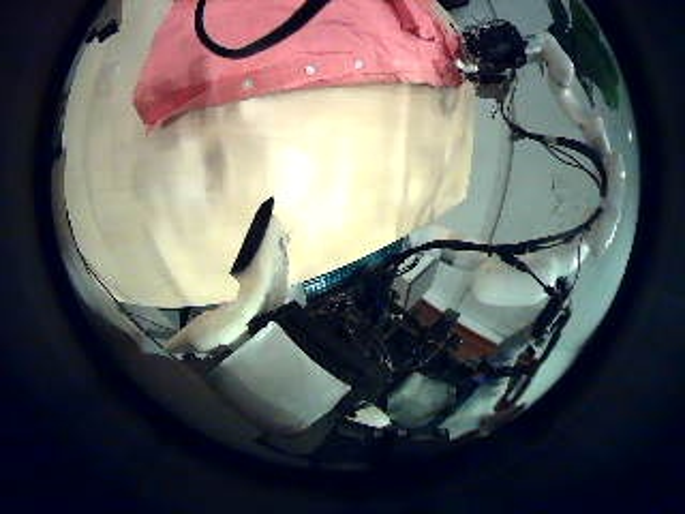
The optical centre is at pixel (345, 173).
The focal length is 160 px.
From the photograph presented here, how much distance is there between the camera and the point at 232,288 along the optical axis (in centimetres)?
17.7

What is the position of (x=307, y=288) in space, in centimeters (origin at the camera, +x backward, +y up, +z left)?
(-29.9, -24.8, 8.2)

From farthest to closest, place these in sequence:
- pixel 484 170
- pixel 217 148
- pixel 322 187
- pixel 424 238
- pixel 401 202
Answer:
pixel 484 170
pixel 424 238
pixel 401 202
pixel 322 187
pixel 217 148

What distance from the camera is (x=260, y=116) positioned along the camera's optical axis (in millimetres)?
169

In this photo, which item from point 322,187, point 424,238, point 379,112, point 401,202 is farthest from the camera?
point 424,238

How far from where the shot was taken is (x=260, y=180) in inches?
7.21

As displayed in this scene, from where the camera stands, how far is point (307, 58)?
171mm

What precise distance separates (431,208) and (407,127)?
0.266 meters

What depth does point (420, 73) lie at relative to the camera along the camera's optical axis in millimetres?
278

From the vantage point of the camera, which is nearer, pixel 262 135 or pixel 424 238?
pixel 262 135

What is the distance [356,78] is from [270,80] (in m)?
0.120

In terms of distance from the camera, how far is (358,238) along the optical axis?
0.293m

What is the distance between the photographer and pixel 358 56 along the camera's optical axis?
206 millimetres

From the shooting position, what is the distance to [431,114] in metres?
0.356

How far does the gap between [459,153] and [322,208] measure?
0.518 metres

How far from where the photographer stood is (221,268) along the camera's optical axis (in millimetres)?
167

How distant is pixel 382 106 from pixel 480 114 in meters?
1.033

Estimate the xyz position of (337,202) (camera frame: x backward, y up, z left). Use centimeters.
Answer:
(-25.1, -4.5, 1.2)

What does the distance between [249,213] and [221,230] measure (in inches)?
1.73

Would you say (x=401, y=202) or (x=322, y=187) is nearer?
(x=322, y=187)

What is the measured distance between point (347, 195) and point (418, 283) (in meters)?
1.207

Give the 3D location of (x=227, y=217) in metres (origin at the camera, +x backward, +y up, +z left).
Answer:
(-0.167, -0.054, 0.143)
